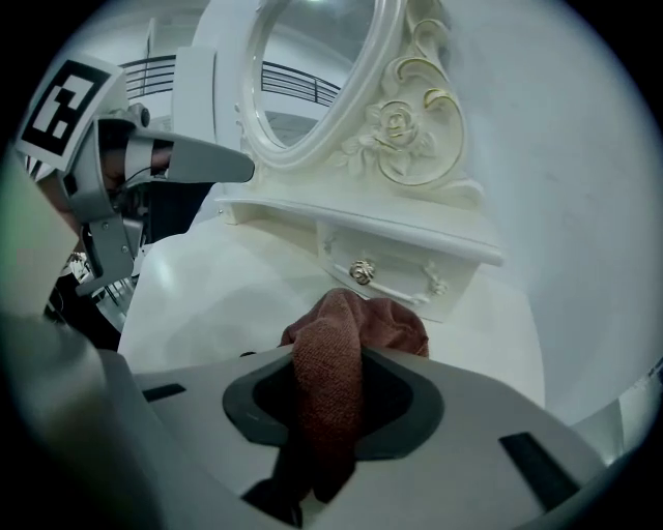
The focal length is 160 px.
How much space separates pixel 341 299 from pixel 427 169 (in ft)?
0.620

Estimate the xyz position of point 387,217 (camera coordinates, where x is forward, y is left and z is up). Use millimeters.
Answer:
(126, -45, 39)

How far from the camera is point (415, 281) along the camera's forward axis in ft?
0.400

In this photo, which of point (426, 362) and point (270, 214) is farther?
point (270, 214)

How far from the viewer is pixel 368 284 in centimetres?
15.2

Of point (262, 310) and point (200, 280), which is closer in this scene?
point (262, 310)

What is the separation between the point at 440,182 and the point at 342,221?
139 millimetres

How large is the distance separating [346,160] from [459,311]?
268mm

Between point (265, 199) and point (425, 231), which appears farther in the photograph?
point (265, 199)

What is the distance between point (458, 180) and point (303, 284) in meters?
0.234

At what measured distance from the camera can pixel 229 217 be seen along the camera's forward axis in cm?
45.4

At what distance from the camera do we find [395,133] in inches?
6.23

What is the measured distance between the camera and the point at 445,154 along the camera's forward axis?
0.456 feet

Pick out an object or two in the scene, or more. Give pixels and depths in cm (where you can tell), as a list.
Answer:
- rust-red cloth [353,332]: 9.5 cm
- small drawer [388,272]: 13.5 cm
- oval mirror [299,74]

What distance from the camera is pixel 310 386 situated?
2.88 inches

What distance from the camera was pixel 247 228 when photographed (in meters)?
0.407

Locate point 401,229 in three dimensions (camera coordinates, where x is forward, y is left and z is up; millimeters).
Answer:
(108, -49, 26)

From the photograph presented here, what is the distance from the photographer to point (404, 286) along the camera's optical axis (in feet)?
0.430
